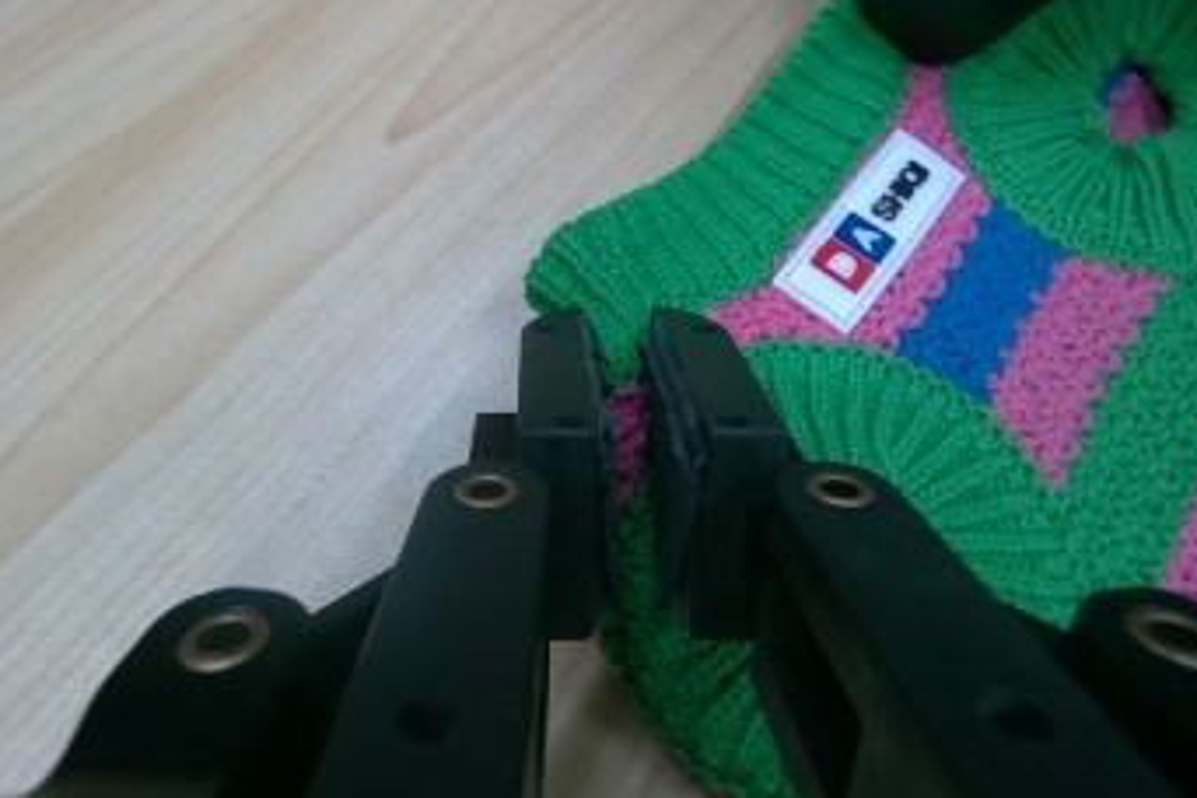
(1) Depth reading at the white label located at 848,253?
[a] 0.112 m
[b] 0.055 m
[c] 0.027 m
Solution: a
(2) What width must the gripper clear to close on the white label located at 848,253?
Solution: 0.013 m
